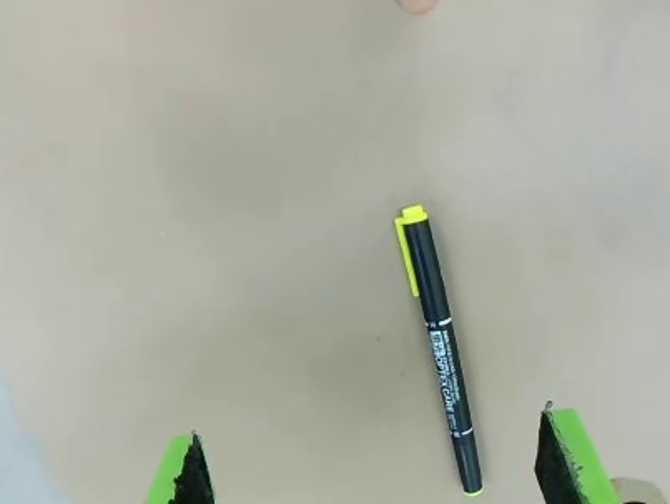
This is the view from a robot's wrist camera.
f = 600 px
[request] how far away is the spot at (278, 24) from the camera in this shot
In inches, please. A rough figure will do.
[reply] ~9 in.
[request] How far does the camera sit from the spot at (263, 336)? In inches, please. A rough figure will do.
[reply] ~10 in.
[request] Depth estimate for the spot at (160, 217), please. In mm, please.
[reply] ~258 mm.
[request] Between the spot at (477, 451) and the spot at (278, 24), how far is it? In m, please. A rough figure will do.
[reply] ~0.21 m.
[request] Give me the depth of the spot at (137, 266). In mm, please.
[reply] ~264 mm.
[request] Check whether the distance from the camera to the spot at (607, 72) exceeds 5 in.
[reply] Yep.
